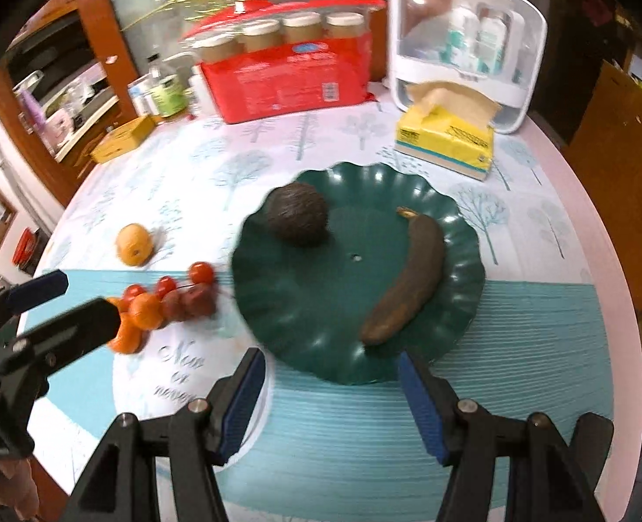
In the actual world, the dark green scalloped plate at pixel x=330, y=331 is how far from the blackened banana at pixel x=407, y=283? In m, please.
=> 0.074
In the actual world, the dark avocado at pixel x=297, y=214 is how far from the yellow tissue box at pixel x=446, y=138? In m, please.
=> 0.215
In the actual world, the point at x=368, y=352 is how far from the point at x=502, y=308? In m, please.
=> 0.142
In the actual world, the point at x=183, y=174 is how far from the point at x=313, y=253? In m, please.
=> 0.280
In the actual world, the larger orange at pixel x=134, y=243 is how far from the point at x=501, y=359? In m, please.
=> 0.407
